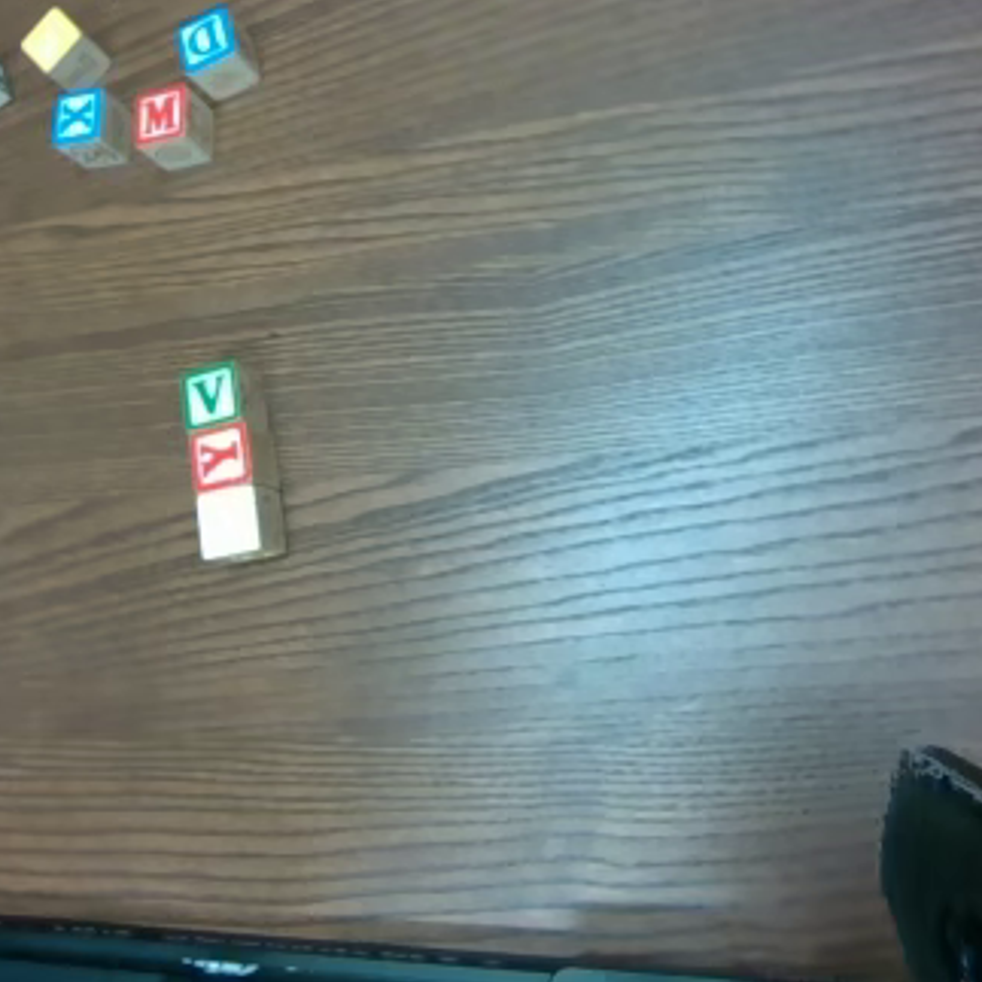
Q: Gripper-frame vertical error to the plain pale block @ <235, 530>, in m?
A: Down 0.16 metres.
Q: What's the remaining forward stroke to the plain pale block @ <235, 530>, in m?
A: About 0.32 metres.
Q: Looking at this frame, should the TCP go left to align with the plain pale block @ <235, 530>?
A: Yes.
